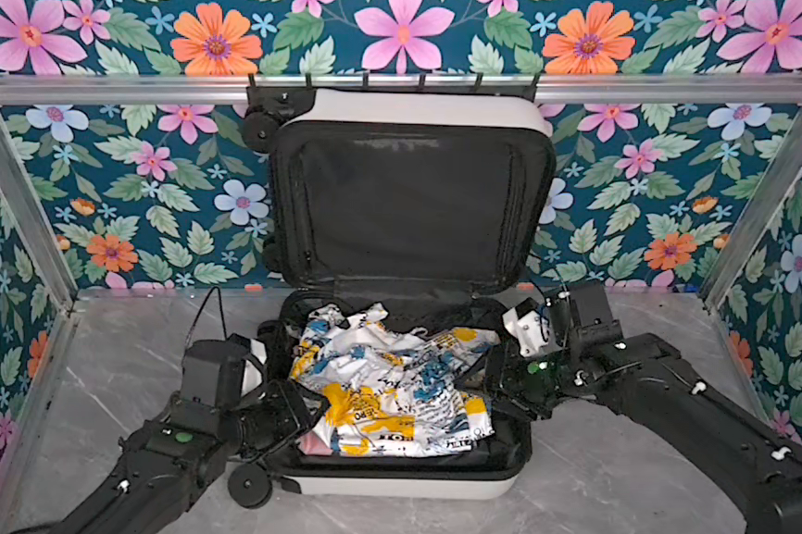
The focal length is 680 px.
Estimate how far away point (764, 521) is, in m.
0.485
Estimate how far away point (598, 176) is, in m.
1.082
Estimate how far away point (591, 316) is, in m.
0.722
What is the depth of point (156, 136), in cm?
101.4
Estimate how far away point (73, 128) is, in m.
1.005
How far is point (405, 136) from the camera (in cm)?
86.6
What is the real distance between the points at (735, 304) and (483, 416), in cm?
63.3
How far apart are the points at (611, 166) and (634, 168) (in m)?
0.039
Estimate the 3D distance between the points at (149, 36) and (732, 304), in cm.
105.8
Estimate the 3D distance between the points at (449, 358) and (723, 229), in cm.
56.2
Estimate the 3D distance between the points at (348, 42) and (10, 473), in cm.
81.0
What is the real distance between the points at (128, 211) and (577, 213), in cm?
74.2
